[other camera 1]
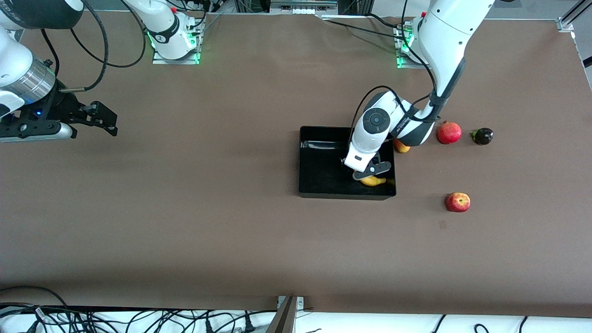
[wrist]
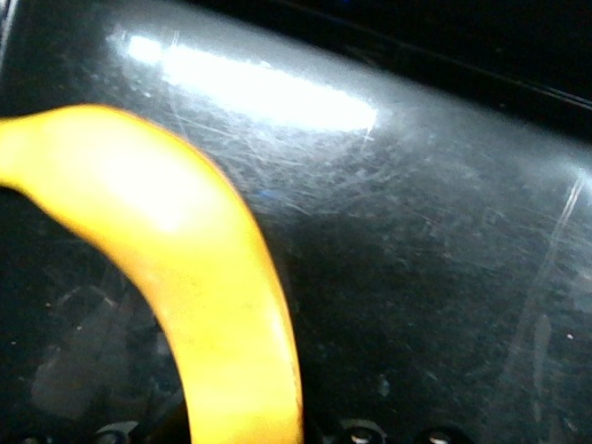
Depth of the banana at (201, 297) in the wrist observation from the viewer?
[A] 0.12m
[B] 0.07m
[A]
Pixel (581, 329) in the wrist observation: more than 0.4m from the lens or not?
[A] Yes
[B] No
[B]
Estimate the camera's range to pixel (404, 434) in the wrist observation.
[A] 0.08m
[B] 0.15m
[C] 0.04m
[B]
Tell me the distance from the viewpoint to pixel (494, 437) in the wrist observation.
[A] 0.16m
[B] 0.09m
[A]
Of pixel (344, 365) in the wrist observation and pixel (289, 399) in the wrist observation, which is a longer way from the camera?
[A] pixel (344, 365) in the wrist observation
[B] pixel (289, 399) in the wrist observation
[A]
